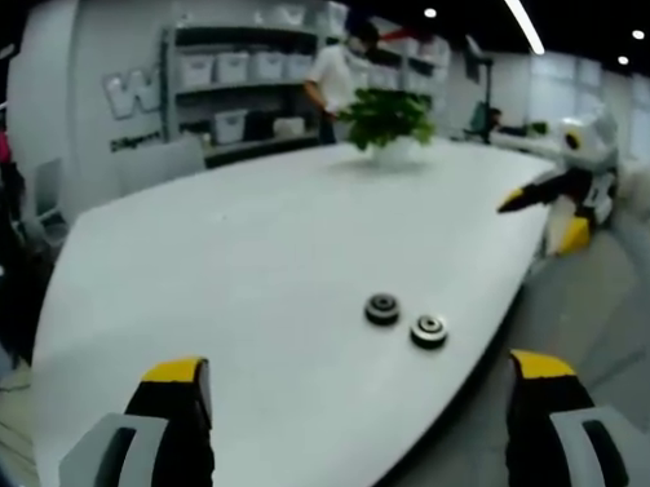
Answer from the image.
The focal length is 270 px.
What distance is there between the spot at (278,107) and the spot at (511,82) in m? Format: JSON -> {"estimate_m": 4.19}
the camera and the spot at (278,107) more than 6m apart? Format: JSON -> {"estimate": false}
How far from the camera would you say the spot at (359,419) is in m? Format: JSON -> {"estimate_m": 0.21}
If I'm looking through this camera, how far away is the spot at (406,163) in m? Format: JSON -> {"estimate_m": 1.05}
